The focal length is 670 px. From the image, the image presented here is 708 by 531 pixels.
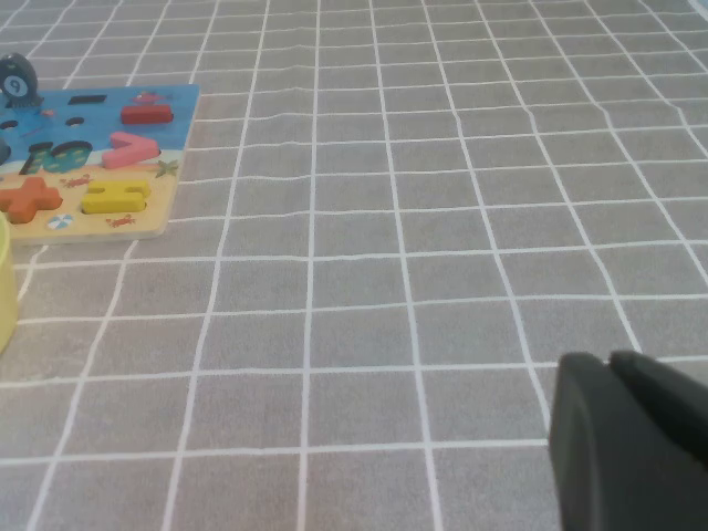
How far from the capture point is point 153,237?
36.3cm

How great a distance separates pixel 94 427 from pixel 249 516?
0.08m

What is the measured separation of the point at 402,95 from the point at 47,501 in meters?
0.34

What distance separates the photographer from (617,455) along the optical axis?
3.11 inches

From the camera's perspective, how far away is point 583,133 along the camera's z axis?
0.42 m

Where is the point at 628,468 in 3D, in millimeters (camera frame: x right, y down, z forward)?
(32, 22, 76)

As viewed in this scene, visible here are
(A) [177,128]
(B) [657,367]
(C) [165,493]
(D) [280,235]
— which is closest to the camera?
(B) [657,367]

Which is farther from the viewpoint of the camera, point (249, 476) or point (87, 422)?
point (87, 422)

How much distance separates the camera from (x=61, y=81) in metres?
0.52

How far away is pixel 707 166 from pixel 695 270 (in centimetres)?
9.8

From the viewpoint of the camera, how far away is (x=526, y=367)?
28.2 cm

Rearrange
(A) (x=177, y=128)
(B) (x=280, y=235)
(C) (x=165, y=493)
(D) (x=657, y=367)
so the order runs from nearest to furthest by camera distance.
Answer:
(D) (x=657, y=367)
(C) (x=165, y=493)
(B) (x=280, y=235)
(A) (x=177, y=128)

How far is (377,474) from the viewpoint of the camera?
248 mm

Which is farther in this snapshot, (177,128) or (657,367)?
(177,128)

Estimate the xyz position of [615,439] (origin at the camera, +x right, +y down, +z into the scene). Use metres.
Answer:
(0.033, 0.021, 0.083)

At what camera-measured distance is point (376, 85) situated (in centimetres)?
48.8

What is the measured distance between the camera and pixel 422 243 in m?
0.35

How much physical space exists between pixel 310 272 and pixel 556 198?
145 millimetres

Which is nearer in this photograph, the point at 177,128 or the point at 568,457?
the point at 568,457

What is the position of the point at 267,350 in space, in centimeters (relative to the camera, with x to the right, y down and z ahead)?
(-3.5, 3.4, 29.8)

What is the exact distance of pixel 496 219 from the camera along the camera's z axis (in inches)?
14.18

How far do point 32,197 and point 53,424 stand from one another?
0.16 metres

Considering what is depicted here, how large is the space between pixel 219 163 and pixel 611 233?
0.761 feet
